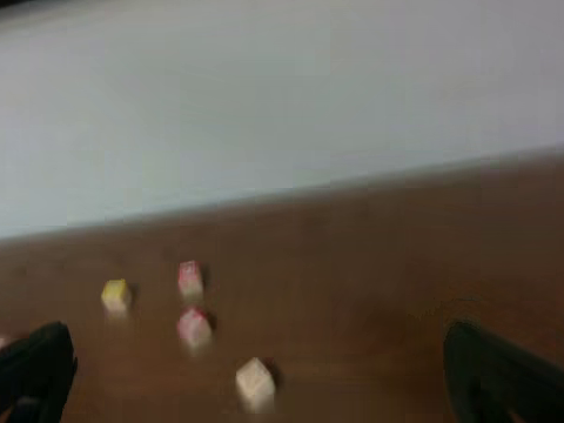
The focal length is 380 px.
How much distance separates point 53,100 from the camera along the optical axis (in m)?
0.59

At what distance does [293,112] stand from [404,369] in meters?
0.41

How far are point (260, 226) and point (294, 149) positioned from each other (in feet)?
0.48

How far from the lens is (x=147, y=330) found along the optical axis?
517 millimetres

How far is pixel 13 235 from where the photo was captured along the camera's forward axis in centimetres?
75.4

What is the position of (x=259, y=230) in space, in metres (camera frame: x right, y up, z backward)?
(-0.039, -0.032, -0.636)

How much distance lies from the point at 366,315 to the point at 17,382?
17.74 inches

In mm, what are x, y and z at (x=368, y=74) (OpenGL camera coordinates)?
(131, 209, -593)

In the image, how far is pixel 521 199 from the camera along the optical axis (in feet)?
1.95

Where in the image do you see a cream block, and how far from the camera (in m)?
(254, 382), 0.407 m

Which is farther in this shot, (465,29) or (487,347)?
(465,29)

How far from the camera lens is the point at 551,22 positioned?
0.56 m

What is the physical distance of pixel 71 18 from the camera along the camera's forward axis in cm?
52.4

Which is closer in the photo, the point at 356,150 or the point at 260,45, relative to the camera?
the point at 260,45

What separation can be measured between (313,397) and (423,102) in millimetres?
470

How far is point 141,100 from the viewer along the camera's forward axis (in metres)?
0.60

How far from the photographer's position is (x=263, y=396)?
41.7 cm

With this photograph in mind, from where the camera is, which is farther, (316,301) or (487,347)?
(316,301)

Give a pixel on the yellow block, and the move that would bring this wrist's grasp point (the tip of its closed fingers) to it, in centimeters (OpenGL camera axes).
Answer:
[115,293], offset (-23.4, -8.4, -44.0)
